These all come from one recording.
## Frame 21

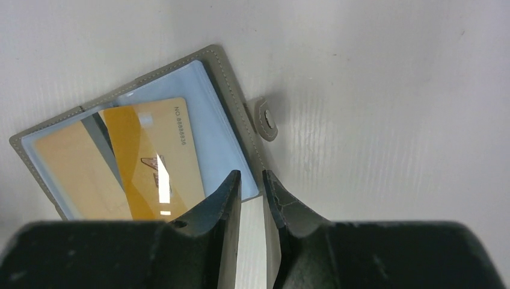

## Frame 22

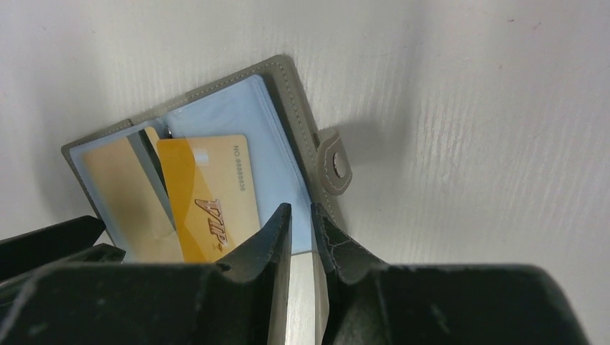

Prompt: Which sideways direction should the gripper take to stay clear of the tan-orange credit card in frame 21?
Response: right

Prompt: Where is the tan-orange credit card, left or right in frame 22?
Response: left

